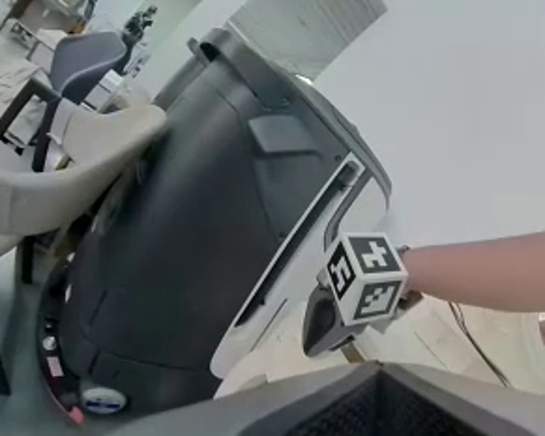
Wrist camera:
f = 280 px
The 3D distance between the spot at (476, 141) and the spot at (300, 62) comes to 4.98 m.
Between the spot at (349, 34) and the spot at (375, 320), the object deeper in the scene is the spot at (349, 34).
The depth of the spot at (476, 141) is 0.88 m.
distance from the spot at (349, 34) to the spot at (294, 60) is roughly 2.55 m
